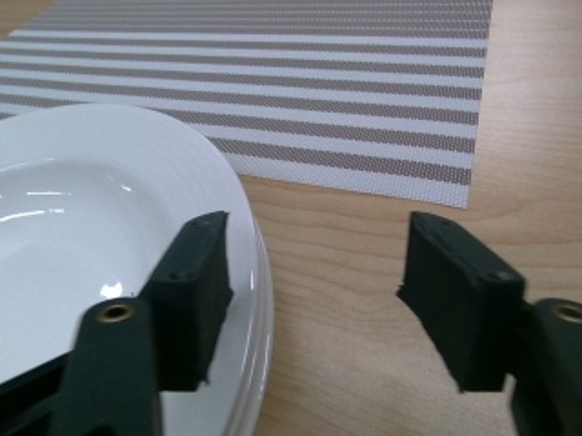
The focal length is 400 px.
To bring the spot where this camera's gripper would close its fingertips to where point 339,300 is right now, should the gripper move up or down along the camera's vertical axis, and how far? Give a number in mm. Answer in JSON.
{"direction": "down", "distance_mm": 28}

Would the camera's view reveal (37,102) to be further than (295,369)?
Yes

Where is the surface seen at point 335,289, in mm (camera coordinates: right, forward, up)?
(19, 168, -30)

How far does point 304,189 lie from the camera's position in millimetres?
206

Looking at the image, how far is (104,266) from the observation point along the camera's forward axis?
6.65 inches

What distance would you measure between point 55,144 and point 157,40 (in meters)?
0.199

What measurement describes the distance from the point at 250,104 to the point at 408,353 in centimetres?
18.2

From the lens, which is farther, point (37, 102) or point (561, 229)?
point (37, 102)

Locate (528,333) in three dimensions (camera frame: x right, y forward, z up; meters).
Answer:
(0.041, 0.069, -0.020)

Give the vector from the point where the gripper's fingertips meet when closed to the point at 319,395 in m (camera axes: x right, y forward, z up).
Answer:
(0.003, 0.031, -0.058)

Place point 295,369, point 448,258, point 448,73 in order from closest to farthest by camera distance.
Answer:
1. point 448,258
2. point 295,369
3. point 448,73

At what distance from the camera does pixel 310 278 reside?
0.173m

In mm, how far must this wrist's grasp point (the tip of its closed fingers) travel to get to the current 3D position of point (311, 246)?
71

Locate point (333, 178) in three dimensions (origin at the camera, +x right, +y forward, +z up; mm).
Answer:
(22, 206, 20)

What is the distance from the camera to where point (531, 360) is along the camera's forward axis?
0.218 feet

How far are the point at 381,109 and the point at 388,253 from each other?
0.101 meters

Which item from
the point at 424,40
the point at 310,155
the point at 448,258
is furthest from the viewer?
the point at 424,40

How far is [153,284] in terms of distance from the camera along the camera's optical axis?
0.230 ft

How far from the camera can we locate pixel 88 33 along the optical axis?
0.377 m

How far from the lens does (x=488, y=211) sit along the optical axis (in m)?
0.180

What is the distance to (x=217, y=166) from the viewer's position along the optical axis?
0.148 m

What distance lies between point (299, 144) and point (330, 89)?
5.3 centimetres

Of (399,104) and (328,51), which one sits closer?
(399,104)

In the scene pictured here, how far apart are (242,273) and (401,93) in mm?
179

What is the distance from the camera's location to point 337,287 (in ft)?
0.553

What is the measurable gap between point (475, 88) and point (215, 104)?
0.163m

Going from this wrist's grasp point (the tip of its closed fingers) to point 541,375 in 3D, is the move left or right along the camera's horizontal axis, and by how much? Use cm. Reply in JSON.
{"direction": "right", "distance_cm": 3.3}
